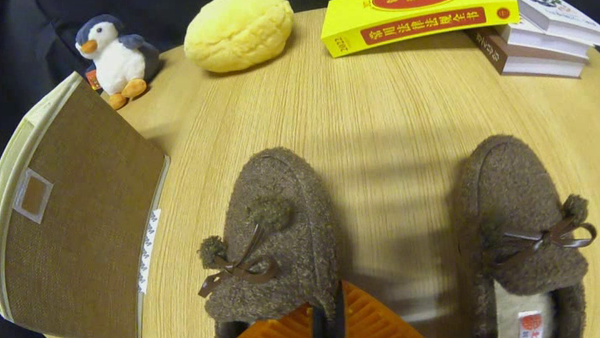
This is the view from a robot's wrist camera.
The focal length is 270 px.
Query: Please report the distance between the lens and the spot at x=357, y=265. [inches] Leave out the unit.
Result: 7.6
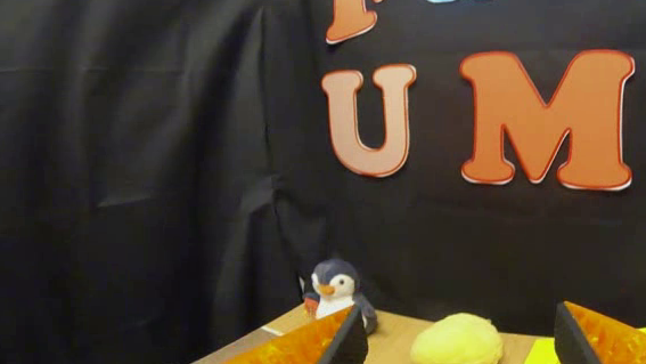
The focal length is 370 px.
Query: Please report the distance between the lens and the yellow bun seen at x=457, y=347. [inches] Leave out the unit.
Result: 22.4
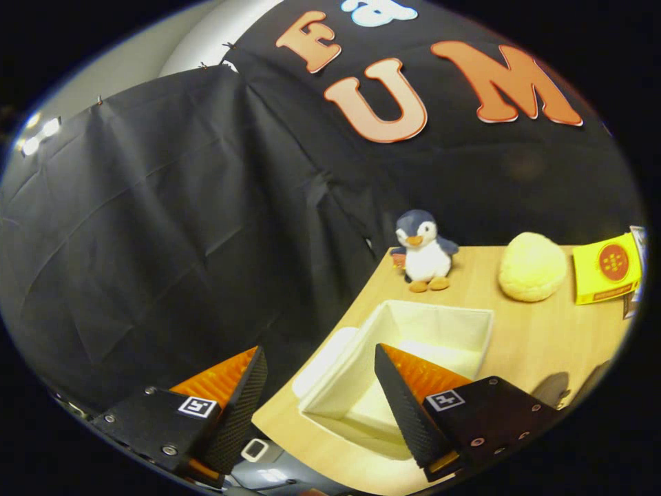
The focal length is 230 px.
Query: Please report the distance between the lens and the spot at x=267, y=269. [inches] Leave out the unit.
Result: 33.0
